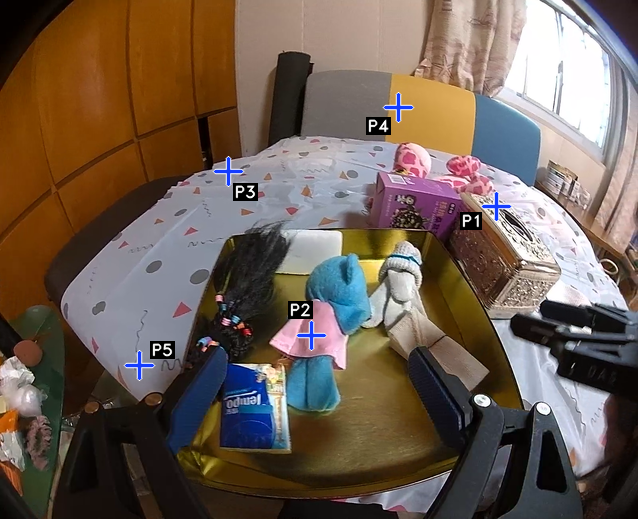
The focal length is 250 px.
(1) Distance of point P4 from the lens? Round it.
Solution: I'd say 31 in.
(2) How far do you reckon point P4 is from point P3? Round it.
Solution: 29 in or so.
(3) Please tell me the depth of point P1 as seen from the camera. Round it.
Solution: 11 in from the camera.
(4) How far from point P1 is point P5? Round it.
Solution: roughly 20 in
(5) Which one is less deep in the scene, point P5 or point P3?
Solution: It's point P5.
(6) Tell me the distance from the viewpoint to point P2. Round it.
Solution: 8 in or so.
